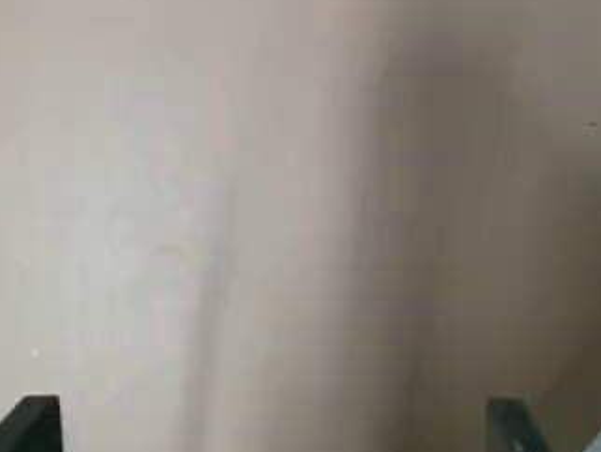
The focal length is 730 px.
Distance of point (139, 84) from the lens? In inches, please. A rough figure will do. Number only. 23
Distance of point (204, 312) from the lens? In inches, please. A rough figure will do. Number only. 24
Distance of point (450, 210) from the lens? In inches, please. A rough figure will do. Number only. 24
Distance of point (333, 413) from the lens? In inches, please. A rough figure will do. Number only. 25
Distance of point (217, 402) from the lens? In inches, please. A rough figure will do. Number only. 25
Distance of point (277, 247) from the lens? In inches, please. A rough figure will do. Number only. 24
